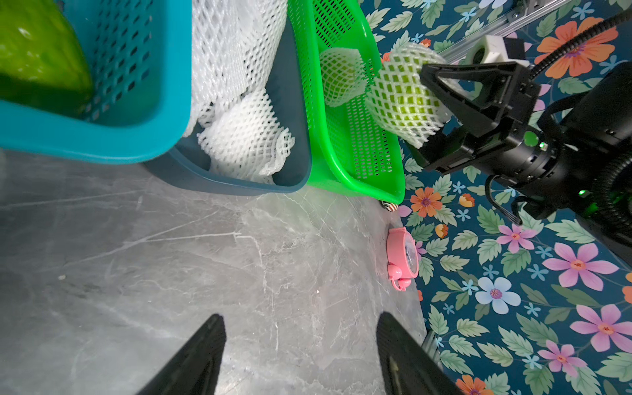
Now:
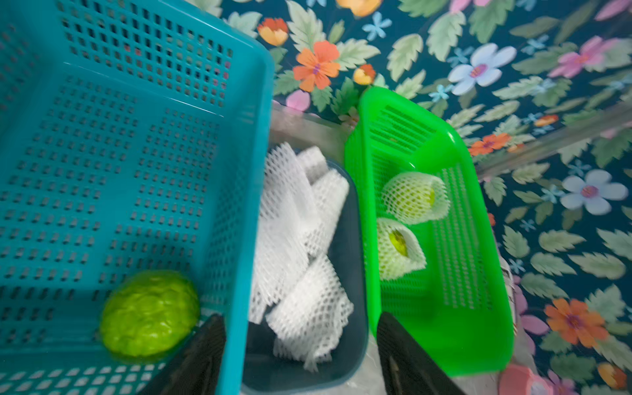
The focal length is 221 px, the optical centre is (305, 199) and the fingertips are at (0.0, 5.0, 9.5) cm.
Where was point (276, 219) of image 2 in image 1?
[213, 4]
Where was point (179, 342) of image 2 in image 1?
[78, 89]
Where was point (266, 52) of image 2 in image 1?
out of view
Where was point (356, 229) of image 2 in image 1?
[295, 70]
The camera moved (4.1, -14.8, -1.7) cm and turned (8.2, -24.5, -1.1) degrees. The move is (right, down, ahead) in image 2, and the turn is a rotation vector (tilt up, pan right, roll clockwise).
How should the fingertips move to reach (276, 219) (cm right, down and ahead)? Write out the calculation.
Match in image 1: (213, 4)
Lens distortion: small
Corrected for the turn = (213, 4) rotated by (-8.2, 24.5, 1.1) degrees = (319, 64)
Shift in y = 64 − 219 = -155 px
Pixels from centre = 64 − 199 = -135 px
Depth = (focal length × move down − pixels from centre × move ahead) ÷ shift = (221 × (-14.8) − (-135) × (-1.7)) ÷ (-155) = (-3270.8 − 229.5) ÷ (-155) = -3500.3 ÷ (-155) = 22.6 cm
Right of the camera = (x − centre x) × depth ÷ focal length = (276 − 305) × 22.6 ÷ 221 = -3.0 cm
Down from the camera = (y − centre y) × depth ÷ focal length = (219 − 199) × 22.6 ÷ 221 = 2.0 cm
Offset = (right, down, depth) − fingertips = (-3.0, 2.0, 22.6) − (0.0, 5.0, 9.5) = (-3.0, -3.0, 13.1) cm
Between the fingers? no
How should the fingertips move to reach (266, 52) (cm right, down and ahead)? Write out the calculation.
Match in image 1: out of view, so can't triangulate
Depth by eye ≈ 25.5 cm
Right of the camera ≈ -4.5 cm
Down from the camera ≈ -15.9 cm
Offset = (right, down, depth) − fingertips = (-4.5, -15.9, 25.5) − (0.0, 5.0, 9.5) = (-4.5, -20.9, 16.0) cm
Between the fingers? no
